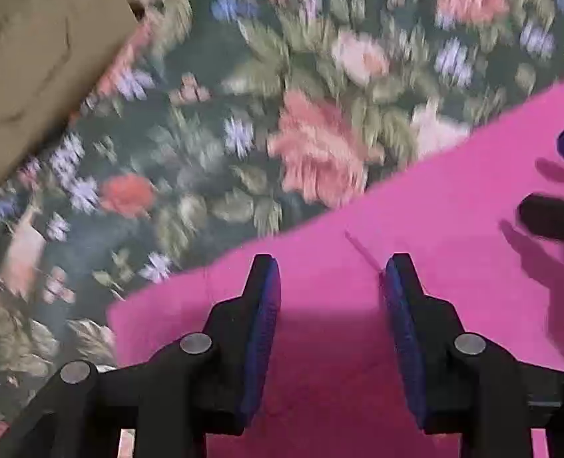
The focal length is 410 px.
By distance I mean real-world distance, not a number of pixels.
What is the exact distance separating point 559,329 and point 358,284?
0.095 metres

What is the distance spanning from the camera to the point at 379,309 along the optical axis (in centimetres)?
14.5

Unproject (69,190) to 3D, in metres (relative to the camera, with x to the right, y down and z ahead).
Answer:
(-0.096, -0.014, 0.167)

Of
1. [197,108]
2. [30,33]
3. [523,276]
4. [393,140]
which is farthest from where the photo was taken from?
[30,33]

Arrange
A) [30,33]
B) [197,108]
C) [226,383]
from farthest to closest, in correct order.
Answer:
1. [30,33]
2. [197,108]
3. [226,383]

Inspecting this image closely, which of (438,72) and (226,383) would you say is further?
(438,72)

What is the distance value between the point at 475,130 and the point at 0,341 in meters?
0.301

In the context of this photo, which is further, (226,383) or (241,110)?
(241,110)

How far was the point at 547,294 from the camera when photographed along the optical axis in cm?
15.3

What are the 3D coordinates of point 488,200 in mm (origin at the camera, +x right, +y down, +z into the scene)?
(93, -11, 169)

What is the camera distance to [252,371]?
0.082 m

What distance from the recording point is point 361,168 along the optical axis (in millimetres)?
190

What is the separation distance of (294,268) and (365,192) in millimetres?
50

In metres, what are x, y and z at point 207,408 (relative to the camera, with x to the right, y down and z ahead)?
(-0.015, 0.035, 0.073)

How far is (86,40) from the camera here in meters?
0.237

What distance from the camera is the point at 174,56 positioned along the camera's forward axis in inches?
7.24

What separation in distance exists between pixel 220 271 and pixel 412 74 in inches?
6.20

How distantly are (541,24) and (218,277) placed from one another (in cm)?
26.7

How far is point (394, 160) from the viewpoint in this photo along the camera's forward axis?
0.197m

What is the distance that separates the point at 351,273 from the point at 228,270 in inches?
1.78

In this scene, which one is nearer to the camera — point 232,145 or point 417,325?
point 417,325

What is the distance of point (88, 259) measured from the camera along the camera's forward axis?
0.161 meters

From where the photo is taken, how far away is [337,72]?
0.204 m
